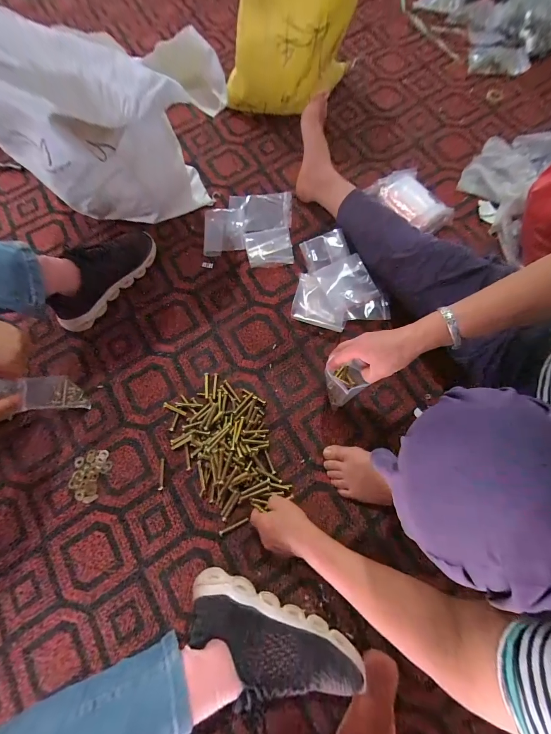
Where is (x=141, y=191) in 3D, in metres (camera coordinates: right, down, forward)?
(-0.266, -0.350, 0.587)

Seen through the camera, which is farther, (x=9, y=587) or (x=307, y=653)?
(x=9, y=587)

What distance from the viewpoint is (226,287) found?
0.631 meters

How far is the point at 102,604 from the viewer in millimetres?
484

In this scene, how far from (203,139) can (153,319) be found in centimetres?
50.8

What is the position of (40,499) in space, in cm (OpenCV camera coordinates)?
(-41.7, 23.6, 52.4)

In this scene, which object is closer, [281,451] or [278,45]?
[281,451]

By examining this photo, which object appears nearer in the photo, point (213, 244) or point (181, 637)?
point (181, 637)

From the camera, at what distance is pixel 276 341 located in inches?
23.55

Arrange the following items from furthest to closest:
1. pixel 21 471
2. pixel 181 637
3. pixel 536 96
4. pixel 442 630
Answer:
1. pixel 536 96
2. pixel 21 471
3. pixel 181 637
4. pixel 442 630

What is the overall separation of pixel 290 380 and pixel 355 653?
16.02 inches

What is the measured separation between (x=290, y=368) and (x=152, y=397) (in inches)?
10.76

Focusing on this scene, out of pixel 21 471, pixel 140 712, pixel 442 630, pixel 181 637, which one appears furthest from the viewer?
pixel 21 471

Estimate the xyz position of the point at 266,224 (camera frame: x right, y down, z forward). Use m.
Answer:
(-0.020, -0.323, 0.670)

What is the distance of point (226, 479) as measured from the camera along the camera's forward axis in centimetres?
50.0

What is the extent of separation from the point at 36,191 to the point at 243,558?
38.26 inches

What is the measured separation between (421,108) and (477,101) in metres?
0.211

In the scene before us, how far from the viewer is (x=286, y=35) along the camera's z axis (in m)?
0.628

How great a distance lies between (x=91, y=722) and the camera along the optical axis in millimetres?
327

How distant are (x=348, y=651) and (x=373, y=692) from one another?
99 millimetres

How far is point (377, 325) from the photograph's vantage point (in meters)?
0.587

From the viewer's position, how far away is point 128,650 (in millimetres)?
460

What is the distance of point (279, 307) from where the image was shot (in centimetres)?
62.2
